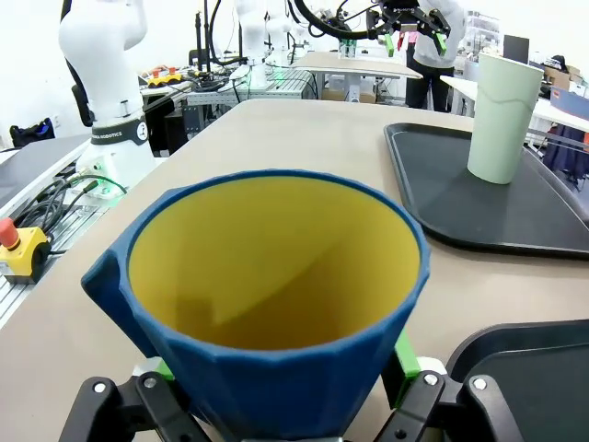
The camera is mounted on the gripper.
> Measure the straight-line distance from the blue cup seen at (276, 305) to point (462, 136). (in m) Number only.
0.519
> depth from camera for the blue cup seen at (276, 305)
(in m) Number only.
0.143
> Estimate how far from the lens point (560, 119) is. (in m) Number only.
0.937
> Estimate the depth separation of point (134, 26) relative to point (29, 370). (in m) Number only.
0.364
